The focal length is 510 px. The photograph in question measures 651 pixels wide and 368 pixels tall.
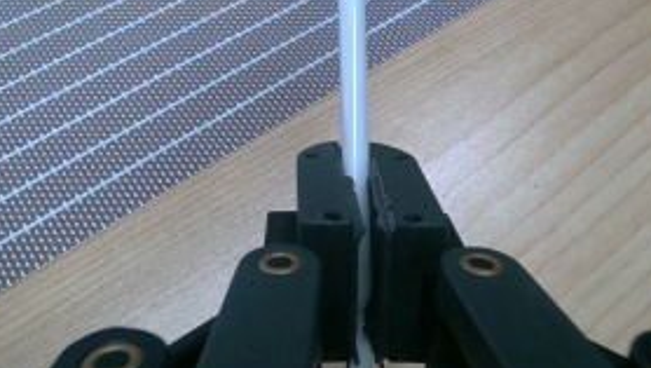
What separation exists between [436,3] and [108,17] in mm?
116

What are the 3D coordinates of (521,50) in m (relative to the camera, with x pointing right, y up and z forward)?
(0.067, 0.046, 0.176)

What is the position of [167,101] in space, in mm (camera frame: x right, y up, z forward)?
(-51, 26, 162)

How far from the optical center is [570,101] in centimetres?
16.7

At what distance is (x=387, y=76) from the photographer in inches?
6.68

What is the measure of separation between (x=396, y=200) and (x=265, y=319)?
0.110ft

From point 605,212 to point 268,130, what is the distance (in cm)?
10.4

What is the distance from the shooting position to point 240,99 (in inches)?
6.44

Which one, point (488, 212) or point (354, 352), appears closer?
point (354, 352)

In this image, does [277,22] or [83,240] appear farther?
[277,22]

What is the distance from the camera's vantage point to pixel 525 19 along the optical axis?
0.600 ft

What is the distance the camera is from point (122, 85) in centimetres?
16.4

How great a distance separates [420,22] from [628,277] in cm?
10.5

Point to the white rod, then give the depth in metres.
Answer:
(352, 55), 0.098 metres

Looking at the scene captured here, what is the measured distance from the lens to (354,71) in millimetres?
98

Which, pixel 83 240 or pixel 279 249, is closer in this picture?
pixel 279 249

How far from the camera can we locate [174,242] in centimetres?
14.1

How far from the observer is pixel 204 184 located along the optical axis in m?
0.150
